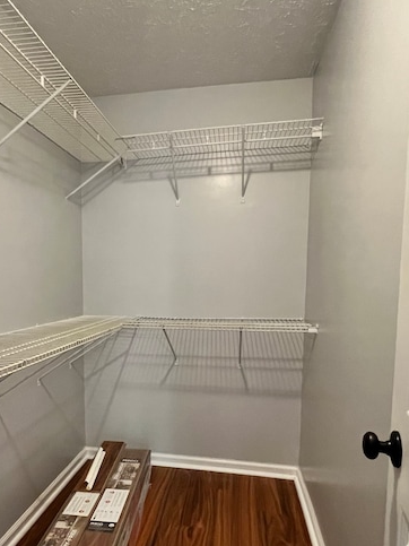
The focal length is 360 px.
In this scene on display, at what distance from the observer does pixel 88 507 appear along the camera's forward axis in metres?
1.49

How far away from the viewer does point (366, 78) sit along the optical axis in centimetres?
129

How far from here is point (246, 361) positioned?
220 cm

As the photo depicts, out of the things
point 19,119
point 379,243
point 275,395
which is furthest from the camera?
point 275,395

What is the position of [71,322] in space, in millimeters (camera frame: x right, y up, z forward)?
(-765, -291, 1970)

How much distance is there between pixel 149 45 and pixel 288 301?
149 centimetres

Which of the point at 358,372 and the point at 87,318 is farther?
the point at 87,318

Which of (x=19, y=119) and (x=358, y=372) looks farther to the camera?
(x=19, y=119)

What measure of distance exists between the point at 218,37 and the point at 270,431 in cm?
208

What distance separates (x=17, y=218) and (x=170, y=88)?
4.03ft

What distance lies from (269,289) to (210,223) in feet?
1.74

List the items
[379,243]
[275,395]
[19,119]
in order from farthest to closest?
[275,395]
[19,119]
[379,243]

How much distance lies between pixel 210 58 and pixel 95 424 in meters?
2.23

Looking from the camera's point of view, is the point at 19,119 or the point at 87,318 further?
the point at 87,318

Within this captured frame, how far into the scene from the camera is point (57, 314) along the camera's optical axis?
1.96 metres

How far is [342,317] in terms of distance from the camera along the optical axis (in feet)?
4.62

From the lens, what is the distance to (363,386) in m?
1.15

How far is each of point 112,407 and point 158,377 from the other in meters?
0.39

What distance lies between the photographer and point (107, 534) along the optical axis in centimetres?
133

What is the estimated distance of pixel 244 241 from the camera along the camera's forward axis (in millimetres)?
2236

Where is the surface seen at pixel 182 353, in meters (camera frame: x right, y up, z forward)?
(-0.15, -0.52, 2.24)

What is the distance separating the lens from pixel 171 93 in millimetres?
2284

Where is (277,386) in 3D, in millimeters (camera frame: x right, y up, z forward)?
(422, -692, 2183)
